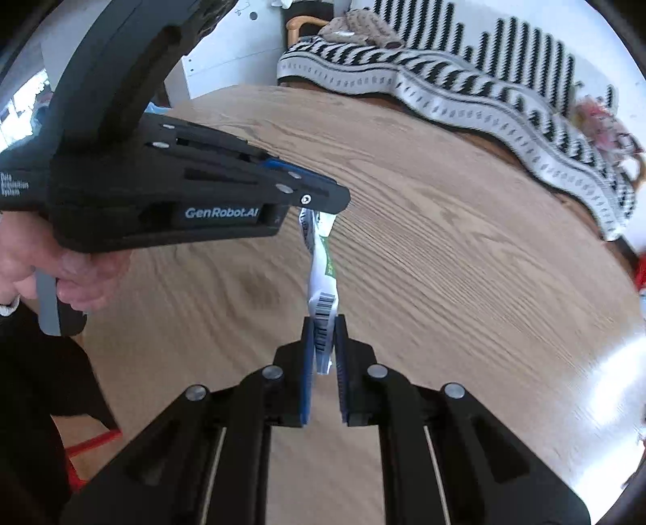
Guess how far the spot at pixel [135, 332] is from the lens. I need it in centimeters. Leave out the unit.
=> 15.9
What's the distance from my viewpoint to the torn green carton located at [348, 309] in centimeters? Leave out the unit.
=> torn green carton not visible
